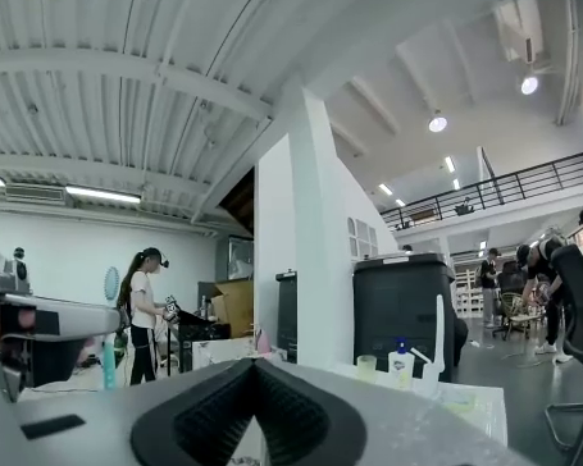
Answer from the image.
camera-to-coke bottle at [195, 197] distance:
no coke bottle visible
sensor-to-point [133, 305] distance:
1.1 m
point [349, 182] camera depth:
3.4 m
Distance (the bottle at [400, 362], point [256, 315]):
1.4 m
